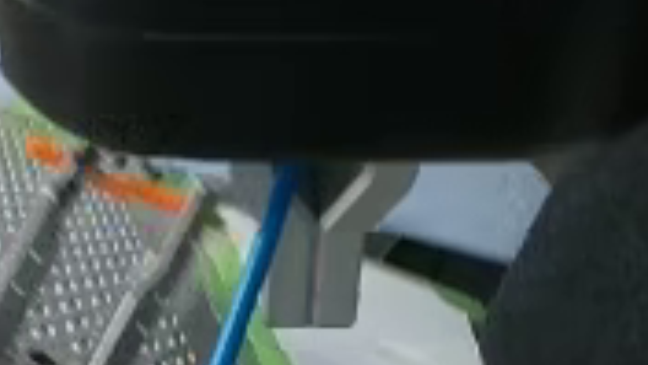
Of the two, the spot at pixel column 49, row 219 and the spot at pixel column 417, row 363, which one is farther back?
Of the pair the spot at pixel column 49, row 219 and the spot at pixel column 417, row 363, the one farther out is the spot at pixel column 417, row 363.
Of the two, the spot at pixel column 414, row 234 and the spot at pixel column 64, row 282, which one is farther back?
Of the pair the spot at pixel column 414, row 234 and the spot at pixel column 64, row 282, the one farther out is the spot at pixel column 414, row 234.
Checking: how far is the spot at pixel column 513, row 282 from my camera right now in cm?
The depth of the spot at pixel column 513, row 282 is 90.7 centimeters.
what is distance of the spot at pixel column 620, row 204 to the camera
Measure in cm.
The z-distance from the camera to the spot at pixel column 620, row 204 is 86.0 centimeters.
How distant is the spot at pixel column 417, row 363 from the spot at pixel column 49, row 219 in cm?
A straight line from the spot at pixel column 49, row 219 to the spot at pixel column 417, row 363 would be 60.4 centimeters long.
